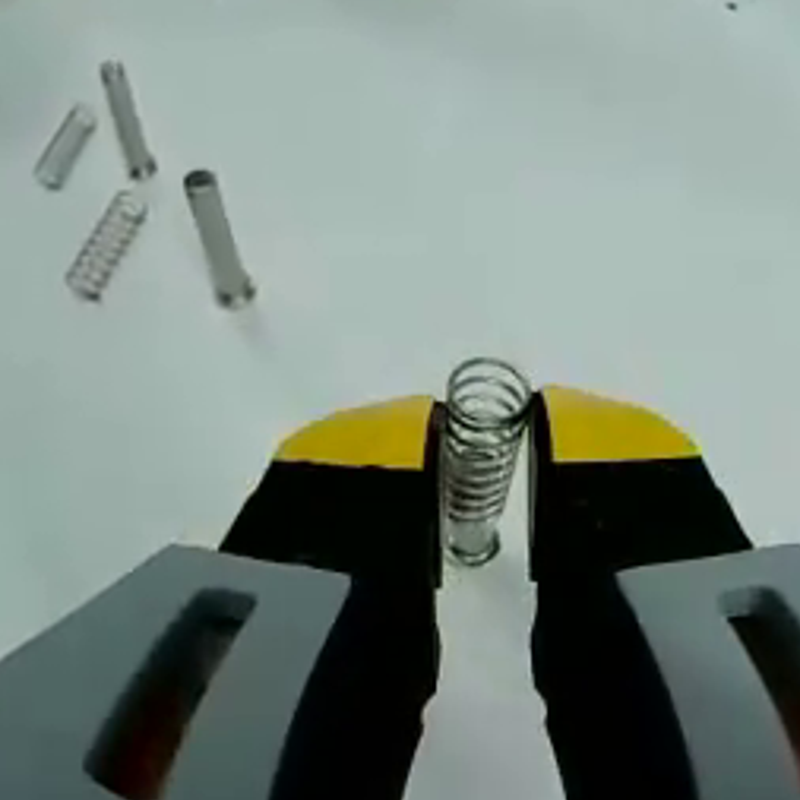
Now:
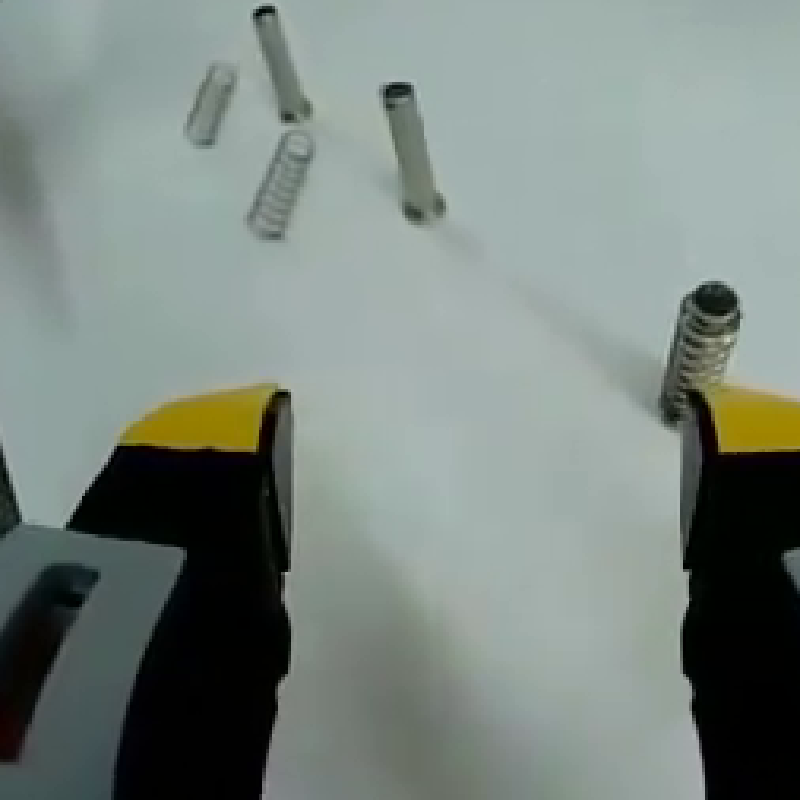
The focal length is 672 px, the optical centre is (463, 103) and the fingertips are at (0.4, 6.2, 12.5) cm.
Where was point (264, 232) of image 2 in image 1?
[82, 291]
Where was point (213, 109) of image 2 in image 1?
[67, 151]
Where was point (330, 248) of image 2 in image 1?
[139, 319]
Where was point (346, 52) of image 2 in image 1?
[205, 109]
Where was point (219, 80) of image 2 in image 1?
[81, 121]
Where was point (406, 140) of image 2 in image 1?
[210, 228]
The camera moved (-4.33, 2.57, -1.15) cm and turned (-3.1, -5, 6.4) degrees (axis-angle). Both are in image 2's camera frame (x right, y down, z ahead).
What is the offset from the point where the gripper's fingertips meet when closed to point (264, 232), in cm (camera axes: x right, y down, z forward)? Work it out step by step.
In image 1: (82, 291)
Lens distortion: too large to triangulate
Estimated depth ≈ 25.8 cm
Right of the camera ≈ -8.0 cm
Down from the camera ≈ 5.2 cm
From the fingertips = (right, down, depth) - fingertips = (-8.0, 5.2, 25.8) - (0.4, 6.2, 12.5) = (-8.4, -1.0, 13.3) cm
Would closing now pinch that exact spot? no
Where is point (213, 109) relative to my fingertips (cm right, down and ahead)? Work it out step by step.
In image 1: (67, 151)
Lens distortion: too large to triangulate
Estimated depth ≈ 32.7 cm
Right of the camera ≈ -12.8 cm
Down from the camera ≈ 0.3 cm
From the fingertips = (right, down, depth) - fingertips = (-12.8, 0.3, 32.7) - (0.4, 6.2, 12.5) = (-13.2, -5.9, 20.2) cm
Would closing now pinch that exact spot? no
